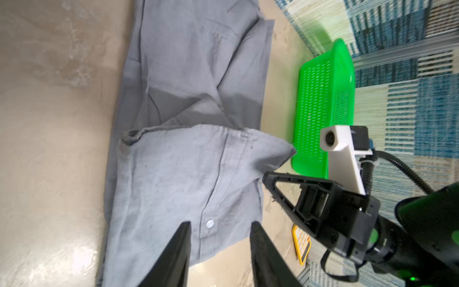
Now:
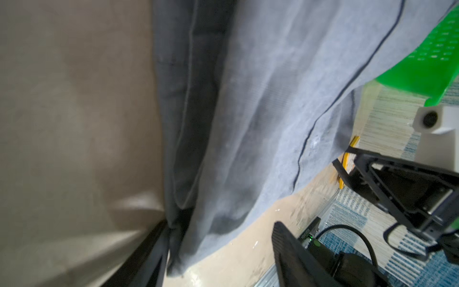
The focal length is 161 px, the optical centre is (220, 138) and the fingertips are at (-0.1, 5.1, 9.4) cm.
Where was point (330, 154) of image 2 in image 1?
[239, 230]
